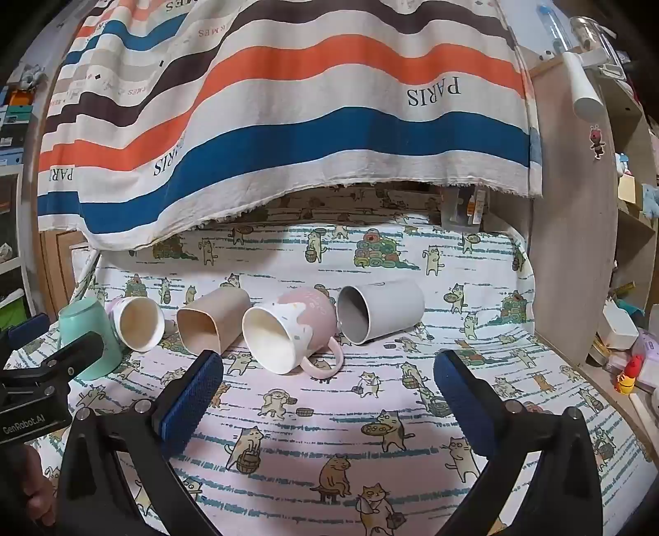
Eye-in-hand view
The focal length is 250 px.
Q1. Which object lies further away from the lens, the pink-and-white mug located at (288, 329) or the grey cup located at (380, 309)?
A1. The grey cup is farther.

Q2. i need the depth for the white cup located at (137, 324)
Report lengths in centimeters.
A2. The white cup located at (137, 324) sits about 28.2cm away.

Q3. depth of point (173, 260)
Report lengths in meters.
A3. Looks like 0.419m.

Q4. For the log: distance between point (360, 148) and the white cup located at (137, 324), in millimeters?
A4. Roughly 395mm.

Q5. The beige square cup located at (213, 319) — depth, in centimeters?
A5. That's 27.2cm.

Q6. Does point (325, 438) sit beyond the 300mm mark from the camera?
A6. Nope

